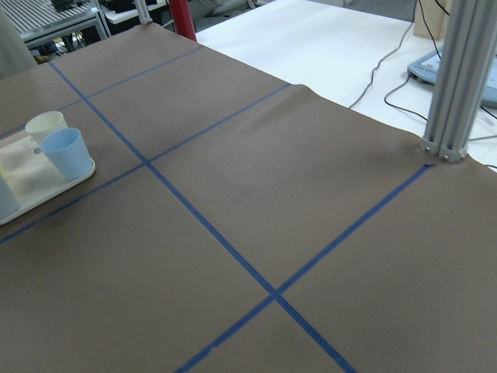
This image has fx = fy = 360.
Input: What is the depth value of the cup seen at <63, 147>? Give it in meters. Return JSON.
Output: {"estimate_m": 0.710}
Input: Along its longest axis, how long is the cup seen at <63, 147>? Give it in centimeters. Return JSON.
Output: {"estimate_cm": 9.9}
